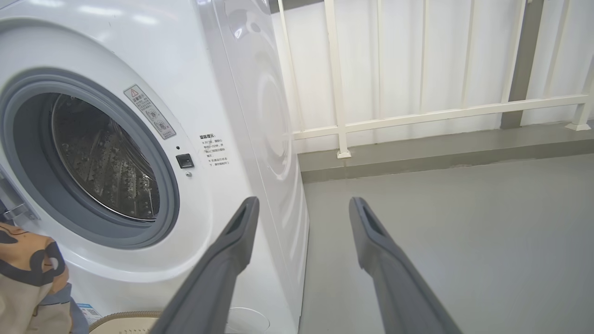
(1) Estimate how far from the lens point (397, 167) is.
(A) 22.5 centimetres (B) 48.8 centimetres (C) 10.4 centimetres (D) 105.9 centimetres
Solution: D
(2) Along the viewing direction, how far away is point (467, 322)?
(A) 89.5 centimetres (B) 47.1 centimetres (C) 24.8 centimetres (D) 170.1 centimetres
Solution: B
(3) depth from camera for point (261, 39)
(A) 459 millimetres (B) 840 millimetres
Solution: A
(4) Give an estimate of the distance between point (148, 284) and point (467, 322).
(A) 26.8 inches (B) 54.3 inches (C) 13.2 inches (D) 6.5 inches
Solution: A
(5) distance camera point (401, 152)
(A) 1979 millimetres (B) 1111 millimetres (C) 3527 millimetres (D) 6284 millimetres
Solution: B
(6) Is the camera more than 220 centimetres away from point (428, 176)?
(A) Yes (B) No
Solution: B
